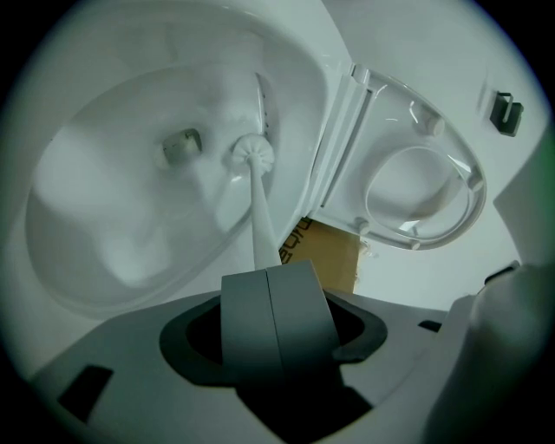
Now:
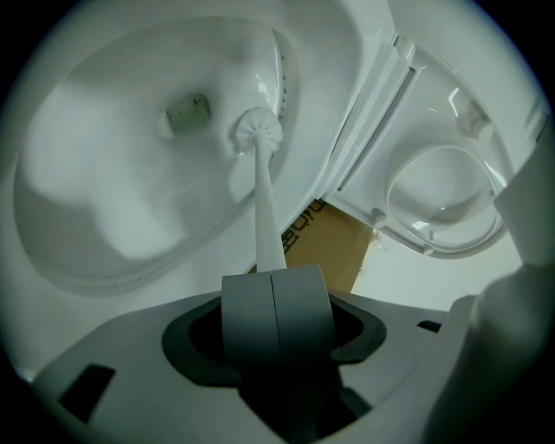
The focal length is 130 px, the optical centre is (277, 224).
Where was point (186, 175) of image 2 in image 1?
[181, 203]
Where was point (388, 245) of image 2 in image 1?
[378, 252]
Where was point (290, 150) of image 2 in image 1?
[275, 175]
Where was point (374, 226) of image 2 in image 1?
[359, 234]
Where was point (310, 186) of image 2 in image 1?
[296, 206]
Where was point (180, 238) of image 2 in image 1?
[178, 264]
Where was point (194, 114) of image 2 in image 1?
[186, 148]
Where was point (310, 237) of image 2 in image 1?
[302, 253]
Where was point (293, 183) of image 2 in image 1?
[281, 204]
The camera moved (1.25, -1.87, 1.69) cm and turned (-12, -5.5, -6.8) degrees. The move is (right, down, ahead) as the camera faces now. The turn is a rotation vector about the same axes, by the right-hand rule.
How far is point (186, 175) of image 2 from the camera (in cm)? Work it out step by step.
Same point in image 1: (181, 203)
Lens distortion: too large to triangulate
Depth ≈ 22.2 cm
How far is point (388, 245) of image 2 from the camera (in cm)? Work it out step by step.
Same point in image 1: (378, 252)
Lens distortion: too large to triangulate
Depth ≈ 56.9 cm
